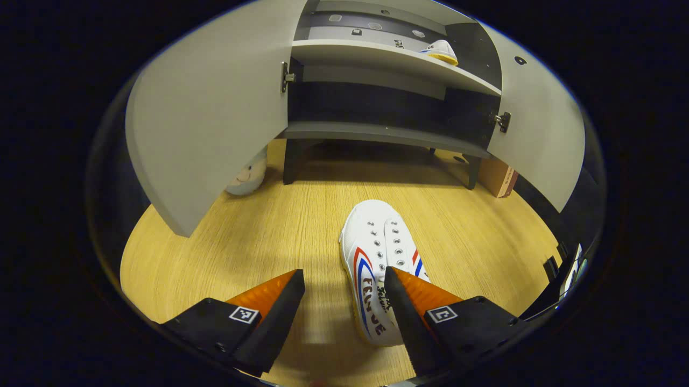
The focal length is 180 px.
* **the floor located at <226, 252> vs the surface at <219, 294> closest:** The surface at <219, 294>
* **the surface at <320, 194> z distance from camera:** 333 mm
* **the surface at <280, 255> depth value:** 216 mm
